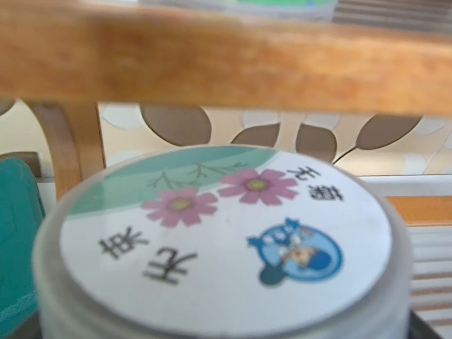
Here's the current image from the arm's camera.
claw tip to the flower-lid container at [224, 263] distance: 43 millimeters.
